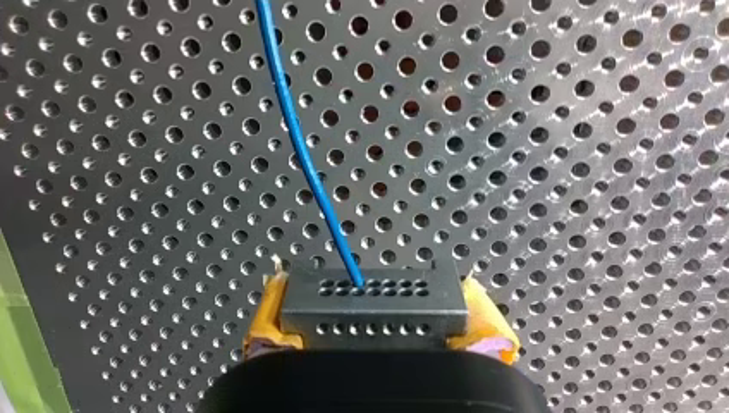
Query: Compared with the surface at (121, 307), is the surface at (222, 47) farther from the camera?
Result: nope
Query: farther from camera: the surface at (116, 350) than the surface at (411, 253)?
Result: yep
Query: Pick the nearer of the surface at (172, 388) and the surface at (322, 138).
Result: the surface at (322, 138)
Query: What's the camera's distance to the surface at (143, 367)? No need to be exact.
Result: approx. 0.33 m
